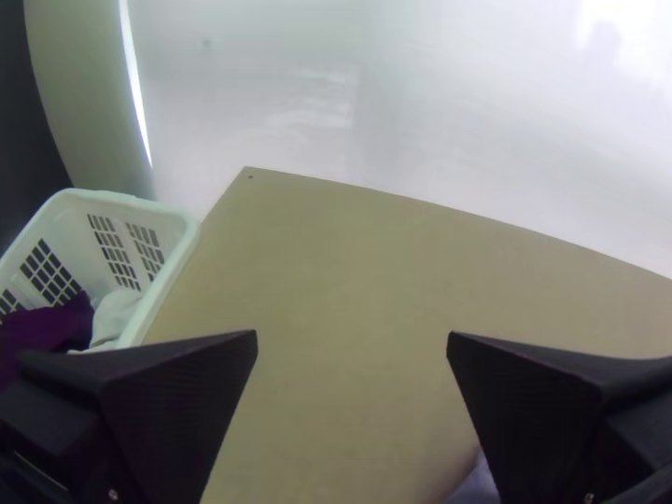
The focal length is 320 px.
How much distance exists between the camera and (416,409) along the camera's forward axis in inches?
10.53

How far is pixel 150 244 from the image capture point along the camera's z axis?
464mm

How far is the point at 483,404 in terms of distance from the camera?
0.08 meters

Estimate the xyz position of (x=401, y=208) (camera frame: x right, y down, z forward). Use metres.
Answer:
(0.094, -0.063, 0.453)

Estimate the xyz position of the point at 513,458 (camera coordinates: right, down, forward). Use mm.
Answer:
(45, 53, 60)

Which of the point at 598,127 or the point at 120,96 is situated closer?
the point at 598,127

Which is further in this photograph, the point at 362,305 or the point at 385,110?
the point at 385,110

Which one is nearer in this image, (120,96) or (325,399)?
(325,399)

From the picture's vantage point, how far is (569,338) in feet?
1.04

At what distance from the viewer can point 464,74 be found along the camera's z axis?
1.362 feet

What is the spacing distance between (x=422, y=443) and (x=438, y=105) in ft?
1.56

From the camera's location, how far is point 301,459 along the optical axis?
233 mm

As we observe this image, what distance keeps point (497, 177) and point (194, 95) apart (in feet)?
2.02

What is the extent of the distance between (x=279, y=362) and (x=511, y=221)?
0.52 m

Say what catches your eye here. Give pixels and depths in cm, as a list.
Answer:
- t-shirt [478, 485]: 20.8 cm

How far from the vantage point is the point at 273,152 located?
2.028 ft

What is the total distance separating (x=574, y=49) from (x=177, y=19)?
693mm

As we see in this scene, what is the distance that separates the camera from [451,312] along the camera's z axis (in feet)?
1.12
